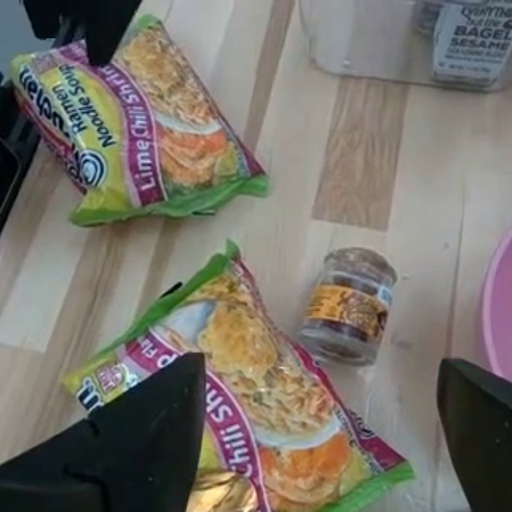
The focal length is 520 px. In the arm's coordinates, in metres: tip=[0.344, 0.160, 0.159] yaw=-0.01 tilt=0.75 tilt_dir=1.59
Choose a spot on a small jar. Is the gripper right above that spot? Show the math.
Small jar: at (346, 305)
Spot straight below the gripper: (309, 444)
Gap right in the image: about 0.019 m
Gap up in the image: about 0.065 m
Image right, in the arm's axes = (cos(yaw), sin(yaw)) = (cos(-0.01), sin(-0.01)) = (1.000, -0.010)
Image up, in the arm's axes = (-sin(yaw), cos(yaw)) = (0.010, 1.000)
Move = gap right * image right + gap up * image up = 0.019 * (1.000, -0.010) + 0.065 * (0.010, 1.000) = (0.020, 0.065) m
Goal = tip + move = (0.344, 0.160) + (0.020, 0.065) = (0.364, 0.225) m
Length of the move = sqrt(0.020^2 + 0.065^2) = 0.068 m
Lined up (within 0.02 m)? 0.068 >= 0.02, so no
